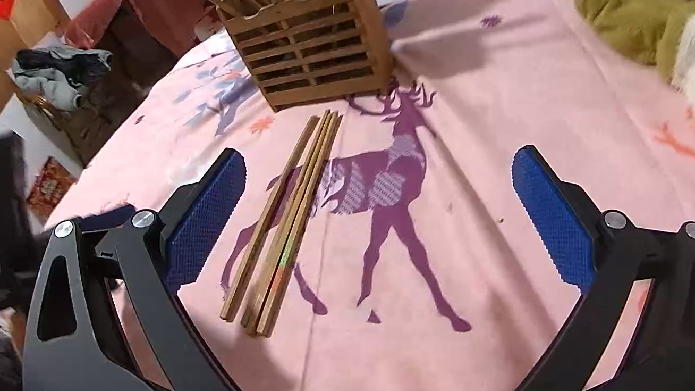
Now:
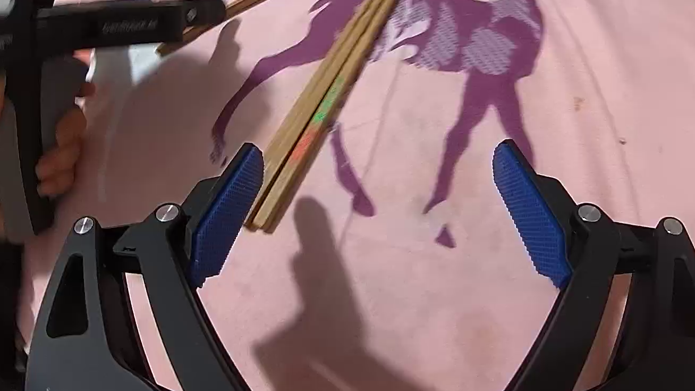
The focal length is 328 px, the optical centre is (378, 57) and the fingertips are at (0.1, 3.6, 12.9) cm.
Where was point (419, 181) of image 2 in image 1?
[351, 287]
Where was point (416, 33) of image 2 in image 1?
[337, 190]
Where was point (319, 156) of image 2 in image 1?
[288, 286]
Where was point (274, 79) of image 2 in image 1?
[252, 242]
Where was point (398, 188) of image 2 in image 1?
[339, 294]
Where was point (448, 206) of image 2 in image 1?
[371, 298]
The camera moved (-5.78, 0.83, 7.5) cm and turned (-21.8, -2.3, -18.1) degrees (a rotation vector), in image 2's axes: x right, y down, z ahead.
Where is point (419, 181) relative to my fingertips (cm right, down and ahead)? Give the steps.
In image 1: (351, 287)
Lens distortion: too large to triangulate
Depth ≈ 12.6 cm
Right of the camera ≈ 1.7 cm
Down from the camera ≈ 5.1 cm
From the fingertips = (right, down, depth) - fingertips = (1.7, 5.1, 12.6) - (0.1, 3.6, 12.9) = (1.6, 1.5, -0.3) cm
If I closed now, would that point be between the fingertips? maybe
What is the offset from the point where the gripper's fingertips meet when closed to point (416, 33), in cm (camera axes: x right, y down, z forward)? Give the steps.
In image 1: (337, 190)
Lens distortion: too large to triangulate
Depth ≈ 17.7 cm
Right of the camera = (x - centre x) × depth / focal length = (416 - 378) × 17.7 / 328 = 2.1 cm
Down from the camera = (y - centre y) × depth / focal length = (33 - 57) × 17.7 / 328 = -1.3 cm
From the fingertips = (right, down, depth) - fingertips = (2.1, -1.3, 17.7) - (0.1, 3.6, 12.9) = (2.0, -4.9, 4.8) cm
If I closed now, would that point be between the fingertips? no
